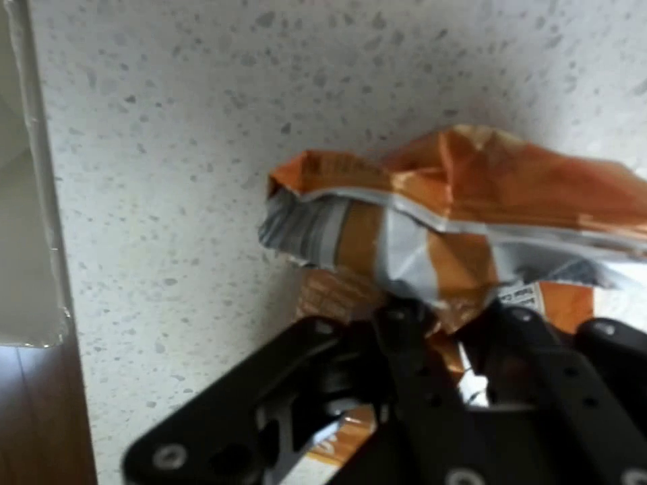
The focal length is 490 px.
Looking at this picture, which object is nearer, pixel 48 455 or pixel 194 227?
pixel 194 227

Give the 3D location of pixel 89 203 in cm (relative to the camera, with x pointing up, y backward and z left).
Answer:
(1.3, -17.2, 8.0)

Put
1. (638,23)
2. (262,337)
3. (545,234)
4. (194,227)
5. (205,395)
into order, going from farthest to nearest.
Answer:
1. (262,337)
2. (194,227)
3. (638,23)
4. (545,234)
5. (205,395)

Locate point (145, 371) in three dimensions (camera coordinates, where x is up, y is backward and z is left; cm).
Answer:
(-5.6, -21.8, 7.7)

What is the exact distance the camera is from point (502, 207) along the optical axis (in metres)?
0.120

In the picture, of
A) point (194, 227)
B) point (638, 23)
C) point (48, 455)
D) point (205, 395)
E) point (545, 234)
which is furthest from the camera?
point (48, 455)

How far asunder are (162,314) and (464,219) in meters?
0.131

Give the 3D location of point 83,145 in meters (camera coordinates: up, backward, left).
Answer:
(0.031, -0.161, 0.076)

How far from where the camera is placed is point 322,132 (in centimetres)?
15.7

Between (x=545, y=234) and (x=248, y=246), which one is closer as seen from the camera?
(x=545, y=234)

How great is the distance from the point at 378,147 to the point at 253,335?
0.095m

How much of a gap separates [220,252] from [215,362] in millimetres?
58

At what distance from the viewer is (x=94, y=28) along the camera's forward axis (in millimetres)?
142

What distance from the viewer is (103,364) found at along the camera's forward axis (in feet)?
0.708

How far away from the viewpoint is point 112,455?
25.2 cm

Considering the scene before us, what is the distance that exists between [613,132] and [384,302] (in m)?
0.092

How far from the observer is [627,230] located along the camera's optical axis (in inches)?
4.42

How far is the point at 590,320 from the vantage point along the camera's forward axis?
0.402ft

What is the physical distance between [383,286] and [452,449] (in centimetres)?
5.9

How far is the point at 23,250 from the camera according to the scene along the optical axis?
593 millimetres

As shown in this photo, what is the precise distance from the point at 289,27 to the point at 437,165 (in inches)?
2.28

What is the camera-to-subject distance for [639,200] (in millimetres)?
115

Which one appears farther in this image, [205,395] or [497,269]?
[497,269]
